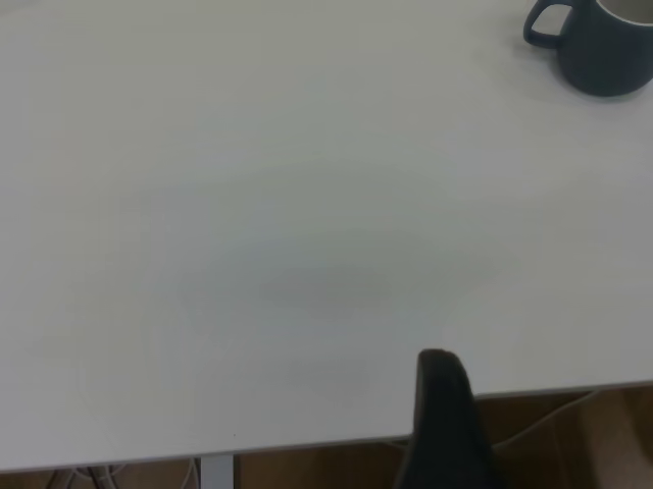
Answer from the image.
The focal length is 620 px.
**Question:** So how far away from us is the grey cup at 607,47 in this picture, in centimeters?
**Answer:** The depth is 51.8 cm.

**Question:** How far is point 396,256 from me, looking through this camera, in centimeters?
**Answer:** I'd say 50.7 cm.

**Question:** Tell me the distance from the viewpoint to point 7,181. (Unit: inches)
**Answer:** Roughly 21.3 in from the viewpoint.

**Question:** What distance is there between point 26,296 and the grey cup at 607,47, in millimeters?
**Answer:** I get 510 mm.

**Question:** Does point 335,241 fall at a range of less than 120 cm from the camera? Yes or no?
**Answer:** Yes

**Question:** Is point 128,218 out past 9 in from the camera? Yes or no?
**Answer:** Yes

